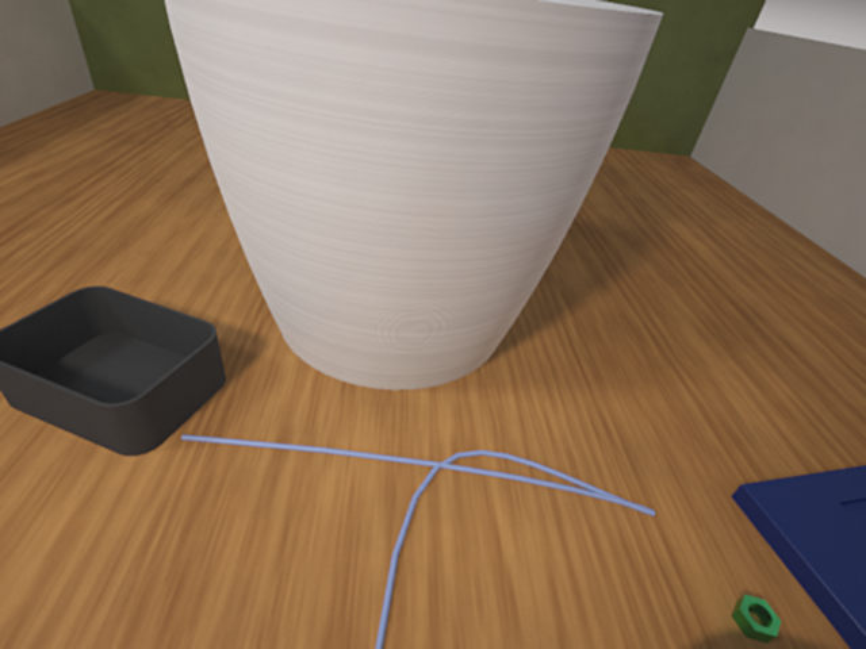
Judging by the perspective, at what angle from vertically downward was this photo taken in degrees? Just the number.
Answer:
53
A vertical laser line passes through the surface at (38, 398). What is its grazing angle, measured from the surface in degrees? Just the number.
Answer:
0
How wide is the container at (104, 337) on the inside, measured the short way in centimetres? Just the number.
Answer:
7.3
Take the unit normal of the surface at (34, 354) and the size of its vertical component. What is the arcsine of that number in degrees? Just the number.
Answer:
0
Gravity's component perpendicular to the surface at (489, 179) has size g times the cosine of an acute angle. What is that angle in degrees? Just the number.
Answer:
83
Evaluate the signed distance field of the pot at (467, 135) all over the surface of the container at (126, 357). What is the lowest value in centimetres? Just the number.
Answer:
3.6
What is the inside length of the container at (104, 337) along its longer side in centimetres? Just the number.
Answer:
10.1
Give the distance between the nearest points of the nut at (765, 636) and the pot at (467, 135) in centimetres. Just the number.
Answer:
18.5
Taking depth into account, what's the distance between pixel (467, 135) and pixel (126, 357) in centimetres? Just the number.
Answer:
26.7
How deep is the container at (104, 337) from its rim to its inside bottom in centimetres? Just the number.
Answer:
3.8
